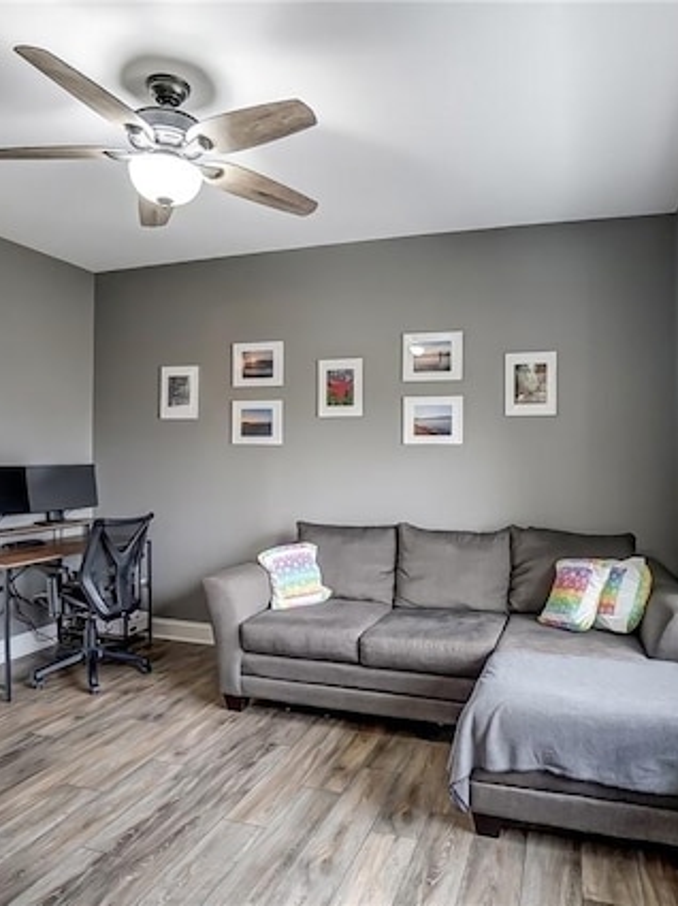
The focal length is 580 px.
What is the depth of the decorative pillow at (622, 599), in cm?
287.3
